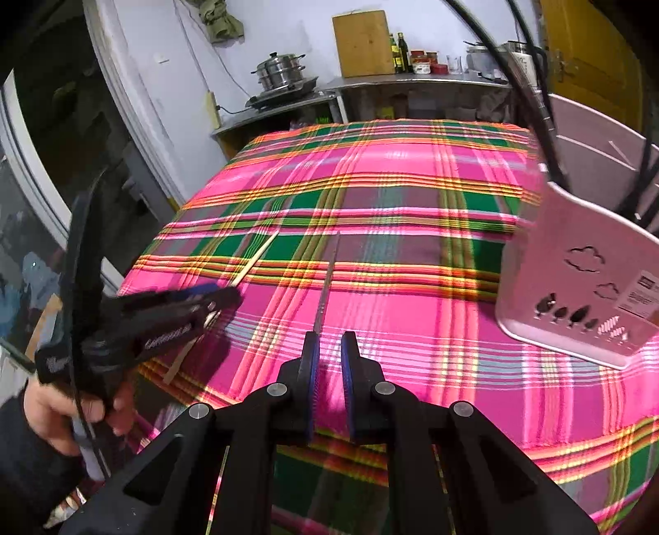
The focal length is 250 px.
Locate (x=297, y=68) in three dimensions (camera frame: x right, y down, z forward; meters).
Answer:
(-0.158, -1.097, 0.999)

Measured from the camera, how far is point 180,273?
0.917 ft

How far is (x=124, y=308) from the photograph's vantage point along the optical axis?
6.03 inches

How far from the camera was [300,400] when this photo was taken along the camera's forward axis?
0.249 ft

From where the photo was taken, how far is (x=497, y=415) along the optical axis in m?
0.107

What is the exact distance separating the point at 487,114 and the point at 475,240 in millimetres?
1411

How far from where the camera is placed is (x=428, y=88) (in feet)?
3.388

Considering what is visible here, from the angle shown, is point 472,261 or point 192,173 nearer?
point 472,261

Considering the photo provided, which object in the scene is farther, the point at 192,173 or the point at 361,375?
the point at 192,173

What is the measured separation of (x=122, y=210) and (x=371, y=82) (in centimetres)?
292.0

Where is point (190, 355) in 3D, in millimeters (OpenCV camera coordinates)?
(-123, 71, 196)

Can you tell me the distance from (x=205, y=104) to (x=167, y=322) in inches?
57.41

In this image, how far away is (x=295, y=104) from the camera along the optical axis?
980mm

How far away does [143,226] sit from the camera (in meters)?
2.201

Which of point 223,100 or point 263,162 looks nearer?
point 263,162

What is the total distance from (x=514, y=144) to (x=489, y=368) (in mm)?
407

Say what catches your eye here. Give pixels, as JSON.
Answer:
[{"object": "pink utensil holder", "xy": [577, 280]}]

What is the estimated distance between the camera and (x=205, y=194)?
42.4 centimetres
